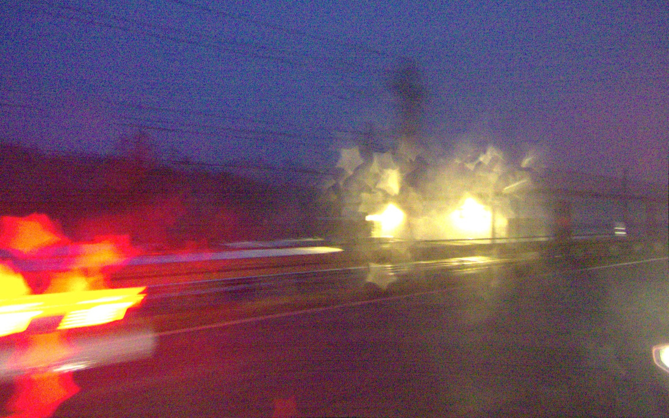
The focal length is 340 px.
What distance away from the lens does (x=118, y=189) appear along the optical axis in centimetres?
192

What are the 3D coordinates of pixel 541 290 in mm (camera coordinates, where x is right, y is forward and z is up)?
(4209, 7066, -1567)

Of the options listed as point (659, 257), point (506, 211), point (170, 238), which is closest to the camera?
point (170, 238)

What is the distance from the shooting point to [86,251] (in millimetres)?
1787

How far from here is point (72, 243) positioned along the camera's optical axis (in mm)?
1748

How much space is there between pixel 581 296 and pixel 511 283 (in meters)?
1.50

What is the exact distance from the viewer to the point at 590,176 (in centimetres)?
4823

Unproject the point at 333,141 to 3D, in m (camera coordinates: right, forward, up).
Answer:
(-0.14, 12.86, 2.54)

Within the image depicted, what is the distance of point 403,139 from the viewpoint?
1058 centimetres

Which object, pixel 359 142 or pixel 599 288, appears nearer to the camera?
pixel 599 288

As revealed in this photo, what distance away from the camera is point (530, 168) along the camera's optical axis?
43.4 m

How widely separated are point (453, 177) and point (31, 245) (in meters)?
56.1

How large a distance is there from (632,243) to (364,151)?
11651 millimetres

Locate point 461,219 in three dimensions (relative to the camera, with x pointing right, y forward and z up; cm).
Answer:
(1897, 5251, -119)

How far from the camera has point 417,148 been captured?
10769mm

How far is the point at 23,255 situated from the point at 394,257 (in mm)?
6418

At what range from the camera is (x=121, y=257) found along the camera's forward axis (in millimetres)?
1823

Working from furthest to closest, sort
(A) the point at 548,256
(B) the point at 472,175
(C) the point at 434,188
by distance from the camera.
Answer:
(C) the point at 434,188
(B) the point at 472,175
(A) the point at 548,256

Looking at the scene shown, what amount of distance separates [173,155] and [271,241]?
46.3 metres

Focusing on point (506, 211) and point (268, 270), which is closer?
point (268, 270)

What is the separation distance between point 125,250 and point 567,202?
53476 mm

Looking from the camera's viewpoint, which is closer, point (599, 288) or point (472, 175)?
point (599, 288)

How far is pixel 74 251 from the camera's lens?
177cm
